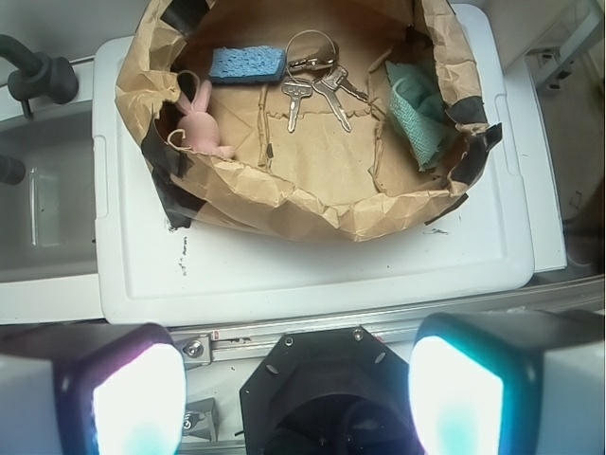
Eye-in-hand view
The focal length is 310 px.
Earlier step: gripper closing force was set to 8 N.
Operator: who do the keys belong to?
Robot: Can't tell who owns the keys from a photo.
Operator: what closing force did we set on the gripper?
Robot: 8 N
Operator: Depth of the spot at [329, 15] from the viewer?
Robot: 298 mm.
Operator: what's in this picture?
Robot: A wrist-camera view looks down into an open brown paper bag with black tape on it, holding a blue sponge, a ring of keys, a pink bunny figure and a teal cloth, set on a white plastic surface beside a gray sink.
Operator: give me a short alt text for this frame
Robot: Paper bag of small household items on a white plastic lid, seen from above a gripper.
